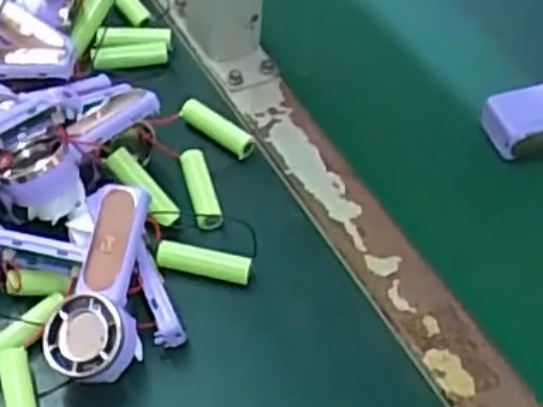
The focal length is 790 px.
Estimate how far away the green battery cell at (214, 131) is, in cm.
48.2
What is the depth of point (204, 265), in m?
0.42
